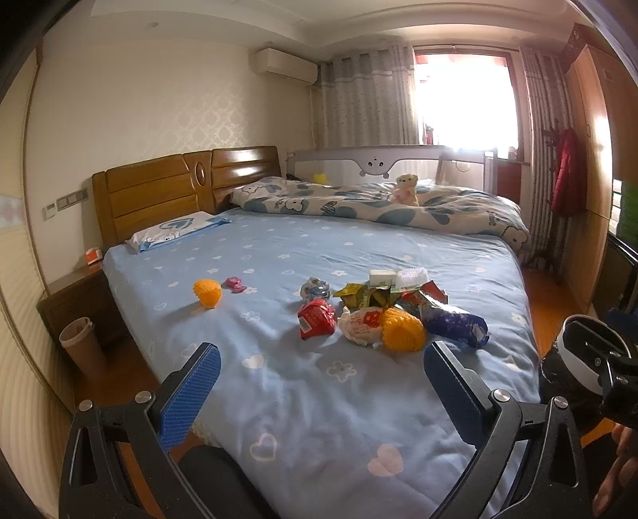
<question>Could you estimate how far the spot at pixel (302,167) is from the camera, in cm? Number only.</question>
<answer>221.2</answer>
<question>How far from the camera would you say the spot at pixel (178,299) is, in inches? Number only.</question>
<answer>22.8</answer>
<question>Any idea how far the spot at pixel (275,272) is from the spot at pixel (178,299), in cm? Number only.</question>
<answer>30.0</answer>
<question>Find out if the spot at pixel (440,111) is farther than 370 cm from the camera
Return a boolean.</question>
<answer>False</answer>
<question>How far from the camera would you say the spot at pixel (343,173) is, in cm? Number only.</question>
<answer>198.5</answer>
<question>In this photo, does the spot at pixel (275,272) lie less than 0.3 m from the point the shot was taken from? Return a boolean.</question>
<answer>False</answer>
